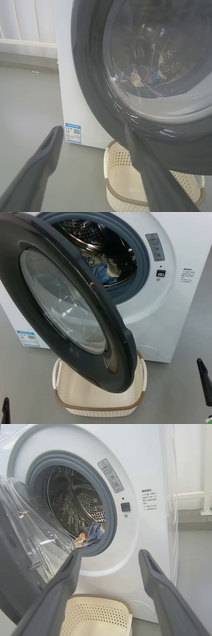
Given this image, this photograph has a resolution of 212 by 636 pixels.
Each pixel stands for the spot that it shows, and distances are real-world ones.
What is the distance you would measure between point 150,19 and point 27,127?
0.750 metres

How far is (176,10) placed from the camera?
0.362 m

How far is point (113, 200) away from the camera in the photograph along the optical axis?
0.389 meters

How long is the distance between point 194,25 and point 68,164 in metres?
0.635

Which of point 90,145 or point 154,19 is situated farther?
point 90,145

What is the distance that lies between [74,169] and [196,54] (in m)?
0.583

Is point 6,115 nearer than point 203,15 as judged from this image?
No

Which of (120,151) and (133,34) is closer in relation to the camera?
(133,34)

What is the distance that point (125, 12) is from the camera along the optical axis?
15.02 inches

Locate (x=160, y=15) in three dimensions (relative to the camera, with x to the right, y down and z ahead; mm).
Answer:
(139, -229, 375)

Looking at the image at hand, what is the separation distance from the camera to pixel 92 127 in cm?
58.9

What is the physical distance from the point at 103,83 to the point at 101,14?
18.4cm

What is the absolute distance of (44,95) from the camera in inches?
42.16

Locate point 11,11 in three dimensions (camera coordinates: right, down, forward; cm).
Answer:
(-80.3, -81.1, 118.9)

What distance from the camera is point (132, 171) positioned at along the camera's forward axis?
1.936ft

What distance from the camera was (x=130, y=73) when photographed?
18.29 inches

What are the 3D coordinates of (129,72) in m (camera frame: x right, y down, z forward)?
(0.075, -0.106, 0.464)

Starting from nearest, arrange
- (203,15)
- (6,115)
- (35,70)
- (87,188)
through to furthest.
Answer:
(203,15) < (87,188) < (6,115) < (35,70)

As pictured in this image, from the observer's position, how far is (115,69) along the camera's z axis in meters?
0.461

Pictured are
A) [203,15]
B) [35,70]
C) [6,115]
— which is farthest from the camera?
[35,70]

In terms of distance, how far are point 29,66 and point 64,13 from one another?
113.8 cm

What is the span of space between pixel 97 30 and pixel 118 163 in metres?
0.486

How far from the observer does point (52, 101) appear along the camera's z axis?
1016 mm
